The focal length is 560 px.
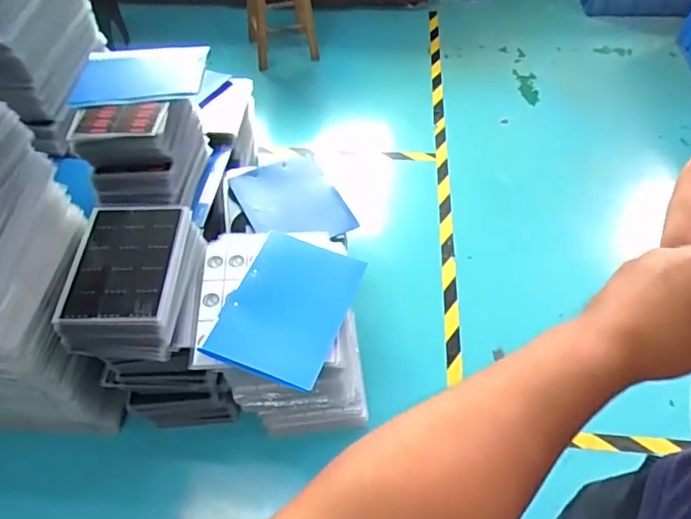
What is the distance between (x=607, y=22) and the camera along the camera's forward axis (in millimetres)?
2389

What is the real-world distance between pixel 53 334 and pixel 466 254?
109.4 cm

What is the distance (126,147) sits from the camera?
49.98 inches

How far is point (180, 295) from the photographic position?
106.6 cm

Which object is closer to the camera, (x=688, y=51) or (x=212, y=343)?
(x=212, y=343)

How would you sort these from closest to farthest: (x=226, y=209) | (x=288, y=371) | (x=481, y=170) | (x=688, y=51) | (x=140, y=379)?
1. (x=288, y=371)
2. (x=140, y=379)
3. (x=226, y=209)
4. (x=481, y=170)
5. (x=688, y=51)

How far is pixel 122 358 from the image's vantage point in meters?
1.126

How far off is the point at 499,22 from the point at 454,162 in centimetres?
96.8

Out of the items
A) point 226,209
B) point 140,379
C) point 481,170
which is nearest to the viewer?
point 140,379

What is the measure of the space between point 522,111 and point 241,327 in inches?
57.00

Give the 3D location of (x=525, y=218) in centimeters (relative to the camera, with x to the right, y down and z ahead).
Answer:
(55.5, -12.7, 171.4)

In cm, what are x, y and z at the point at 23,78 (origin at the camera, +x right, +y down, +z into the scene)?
(-77.9, -43.8, 134.8)

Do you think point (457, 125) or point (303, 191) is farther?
point (457, 125)

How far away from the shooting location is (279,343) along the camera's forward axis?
1083 mm

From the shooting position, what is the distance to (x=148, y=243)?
1.080m

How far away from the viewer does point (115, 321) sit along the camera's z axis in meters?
1.024

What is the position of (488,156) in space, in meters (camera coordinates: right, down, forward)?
(0.481, -0.345, 1.878)

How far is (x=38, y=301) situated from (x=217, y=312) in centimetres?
32.6

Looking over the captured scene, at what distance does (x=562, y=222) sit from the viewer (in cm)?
169.2

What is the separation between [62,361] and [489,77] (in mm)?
1825

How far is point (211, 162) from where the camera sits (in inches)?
59.69

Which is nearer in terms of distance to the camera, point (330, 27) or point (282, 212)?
point (282, 212)

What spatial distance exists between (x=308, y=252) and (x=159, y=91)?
59.6 cm
